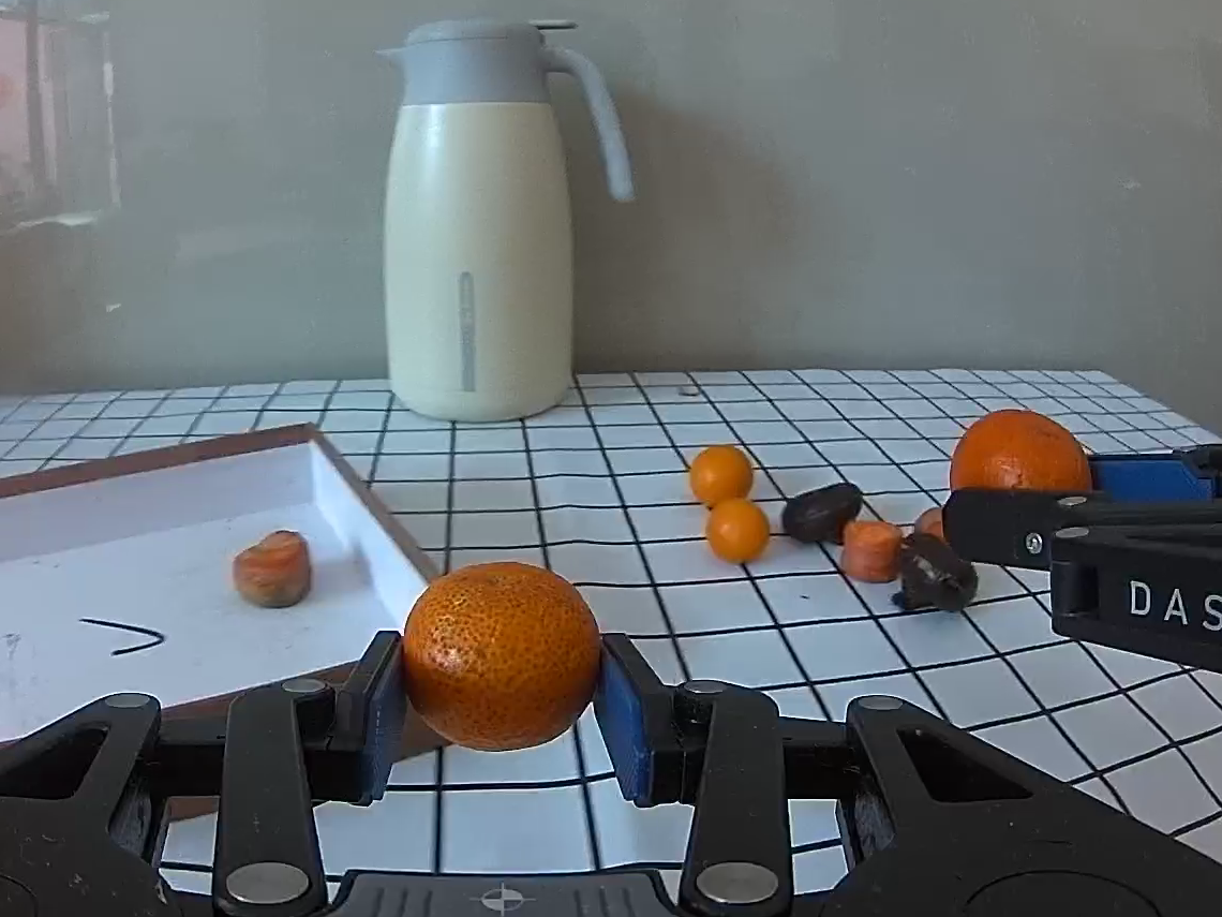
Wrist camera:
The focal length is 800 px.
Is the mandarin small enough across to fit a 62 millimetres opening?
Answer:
Yes.
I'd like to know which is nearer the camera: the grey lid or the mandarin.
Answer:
The mandarin.
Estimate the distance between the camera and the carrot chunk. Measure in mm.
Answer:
Approx. 338 millimetres.
